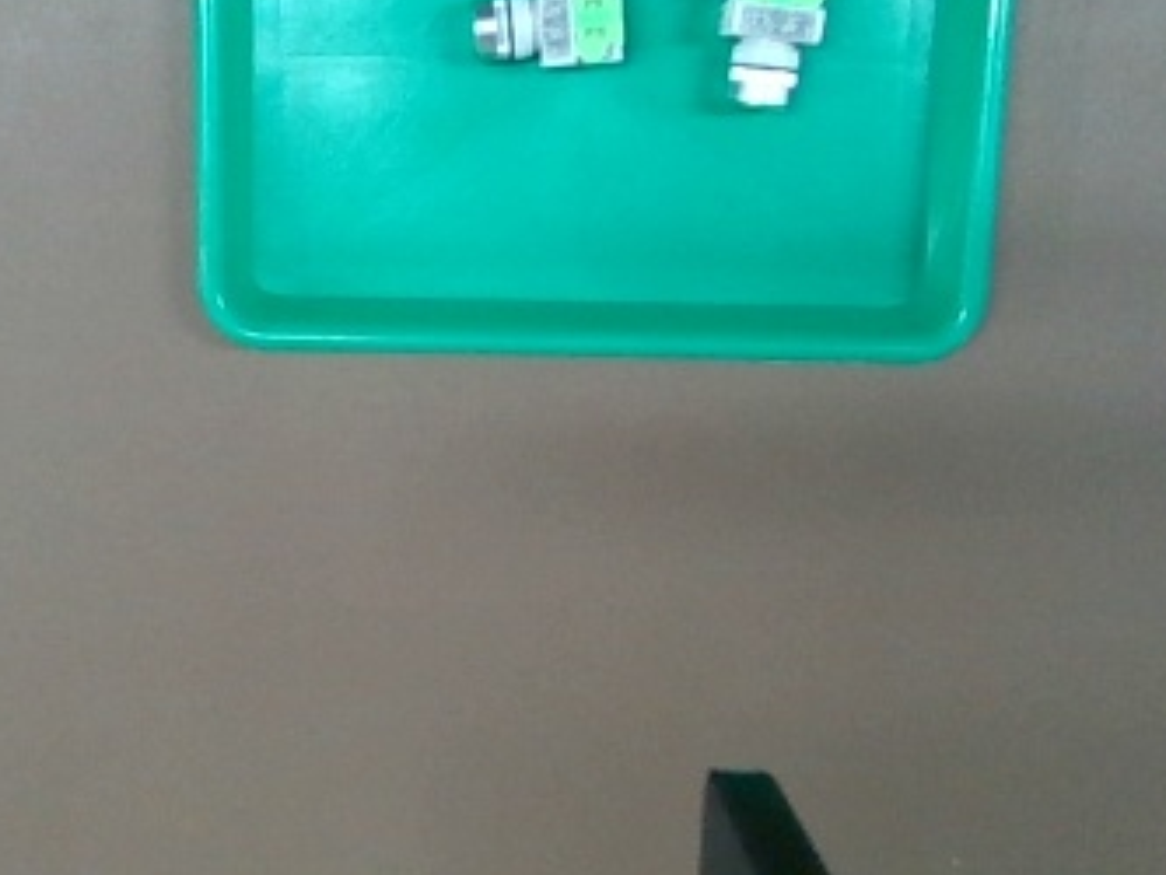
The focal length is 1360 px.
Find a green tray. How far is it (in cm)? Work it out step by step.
Location: (590, 236)
Opposite edges: (192, 48), (1005, 53)
Apparent size = sqrt((1005 - 192)^2 + (53 - 48)^2) = 813 px
True size ≈ 33.9 cm
Depth = focal length * true size / apparent size = 1360 * 33.9 / 813 = 56.7 cm
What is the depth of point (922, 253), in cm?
59.6
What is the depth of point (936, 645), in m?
0.632
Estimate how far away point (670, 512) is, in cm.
62.6
